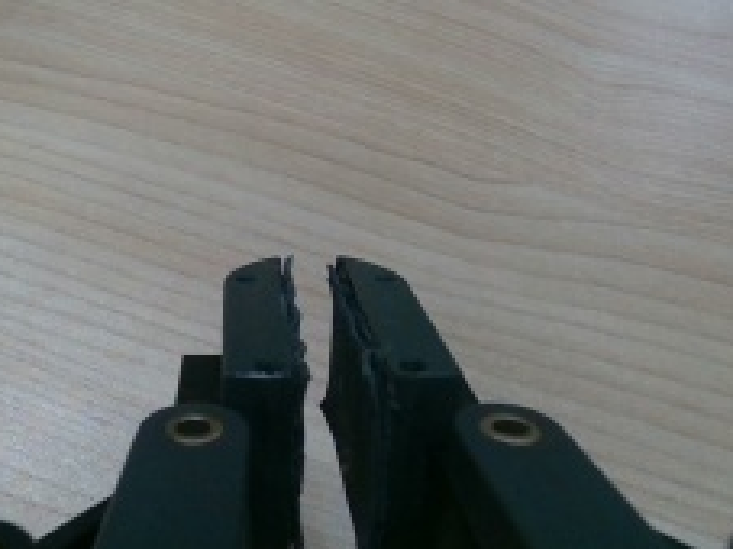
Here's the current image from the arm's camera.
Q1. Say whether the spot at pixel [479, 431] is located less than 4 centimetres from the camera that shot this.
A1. No.

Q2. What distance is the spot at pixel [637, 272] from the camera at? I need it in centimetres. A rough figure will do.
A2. The depth is 18 centimetres.

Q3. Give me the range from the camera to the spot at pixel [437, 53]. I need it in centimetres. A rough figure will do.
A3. 21 centimetres.

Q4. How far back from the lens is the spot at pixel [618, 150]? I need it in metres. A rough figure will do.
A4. 0.20 metres from the camera.

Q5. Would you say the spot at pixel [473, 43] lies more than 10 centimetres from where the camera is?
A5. Yes.

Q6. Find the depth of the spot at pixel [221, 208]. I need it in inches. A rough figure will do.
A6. Its depth is about 7 inches.

